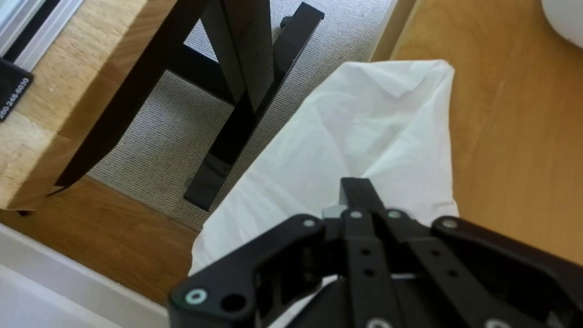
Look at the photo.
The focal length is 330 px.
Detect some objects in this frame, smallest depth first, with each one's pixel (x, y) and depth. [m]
wooden workbench: [516, 122], 0.201 m
black plastic part: [15, 81], 0.211 m
wooden workbench: [79, 74], 0.225 m
black plastic part: [214, 170], 0.856 m
black plastic part: [194, 67], 0.899 m
gray rug: [164, 146], 0.931 m

